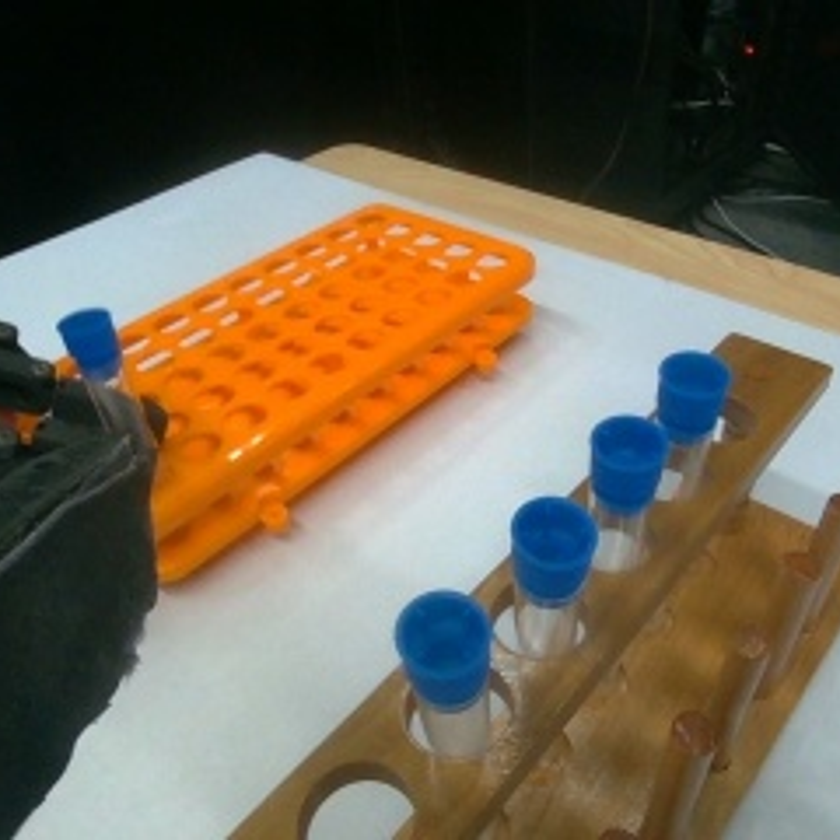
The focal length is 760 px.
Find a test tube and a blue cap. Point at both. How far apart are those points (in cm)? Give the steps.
Test tube: pixel (554, 533), depth ≈ 14.9 cm
Blue cap: pixel (442, 635), depth ≈ 13.1 cm
Difference in the image plane ≈ 2.6 cm
Depth difference = 14.9 - 13.1 = 1.8 cm
Total distance = √(difference in the image plane² + depth difference²) = √(2.6² + 1.8²) = 3.2 cm
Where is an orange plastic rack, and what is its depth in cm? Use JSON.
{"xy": [288, 358], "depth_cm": 33.4}
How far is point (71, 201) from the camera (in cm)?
112.6
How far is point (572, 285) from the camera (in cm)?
45.9
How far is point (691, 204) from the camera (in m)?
1.834
